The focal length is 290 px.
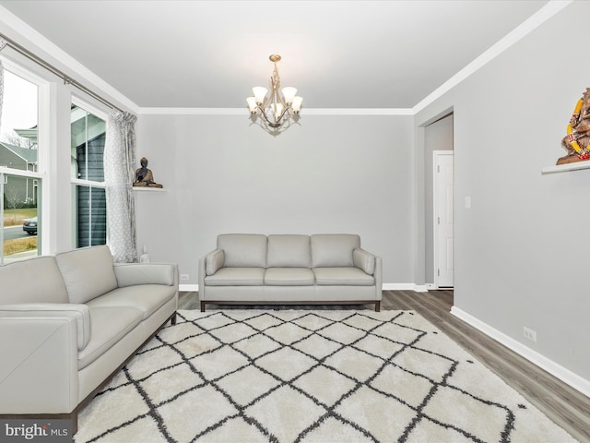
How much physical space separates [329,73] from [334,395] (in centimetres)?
318

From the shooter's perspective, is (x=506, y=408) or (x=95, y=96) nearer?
(x=506, y=408)

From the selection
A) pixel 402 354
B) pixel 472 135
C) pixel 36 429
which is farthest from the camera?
pixel 472 135

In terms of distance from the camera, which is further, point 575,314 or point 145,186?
point 145,186

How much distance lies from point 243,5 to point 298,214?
9.54 feet

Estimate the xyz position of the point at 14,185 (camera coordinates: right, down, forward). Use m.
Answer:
(-2.46, -0.32, 2.57)

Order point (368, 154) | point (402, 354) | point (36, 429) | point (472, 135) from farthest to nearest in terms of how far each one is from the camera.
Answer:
point (368, 154) → point (472, 135) → point (402, 354) → point (36, 429)

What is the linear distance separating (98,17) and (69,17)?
232mm

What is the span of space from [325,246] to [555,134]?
2727 mm

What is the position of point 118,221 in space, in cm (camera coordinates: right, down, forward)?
(-231, 1, 383)

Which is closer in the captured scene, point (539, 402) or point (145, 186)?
point (539, 402)

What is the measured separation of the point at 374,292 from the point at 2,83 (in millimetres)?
3969

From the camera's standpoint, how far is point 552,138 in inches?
91.0

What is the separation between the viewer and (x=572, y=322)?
7.09 feet

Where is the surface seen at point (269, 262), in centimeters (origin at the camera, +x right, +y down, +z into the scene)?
(-36, 59, 421)

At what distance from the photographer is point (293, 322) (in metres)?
3.26

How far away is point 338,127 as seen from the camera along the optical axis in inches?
183

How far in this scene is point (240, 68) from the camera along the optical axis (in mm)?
3246

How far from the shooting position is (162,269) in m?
3.11

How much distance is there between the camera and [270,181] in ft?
15.2

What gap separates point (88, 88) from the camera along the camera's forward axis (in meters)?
3.40

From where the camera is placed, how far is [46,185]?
286cm

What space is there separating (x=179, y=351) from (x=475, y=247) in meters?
3.22
